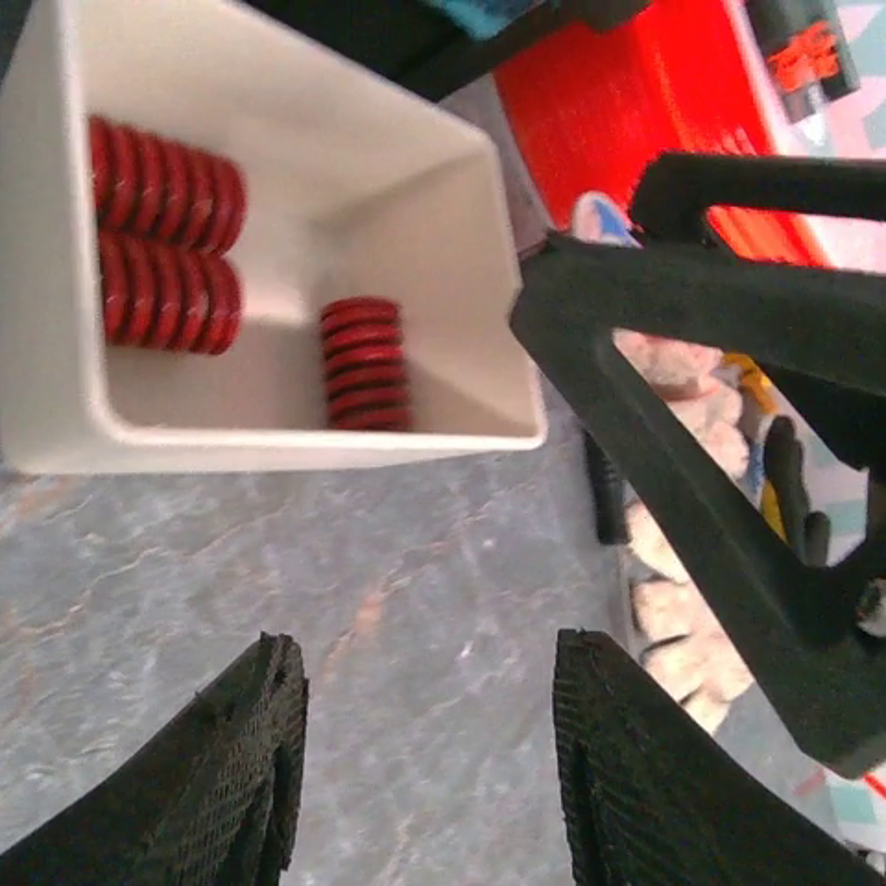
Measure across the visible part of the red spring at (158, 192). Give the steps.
Real span ≈ 2.6 cm
Opposite edges: (145, 236), (175, 142)
Span in pixels = √((175 - 145)² + (236 - 142)²) = 99 px
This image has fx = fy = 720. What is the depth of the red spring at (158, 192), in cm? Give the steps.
Depth = focal length × real span / span in pixels = 720 × 2.6 / 99 = 18.9 cm
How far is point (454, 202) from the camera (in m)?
0.247
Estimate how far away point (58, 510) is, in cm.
18.6
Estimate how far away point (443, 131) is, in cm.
22.9
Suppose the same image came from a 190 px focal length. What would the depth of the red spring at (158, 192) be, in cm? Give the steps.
Depth = focal length × real span / span in pixels = 190 × 2.6 / 99 = 5.0 cm
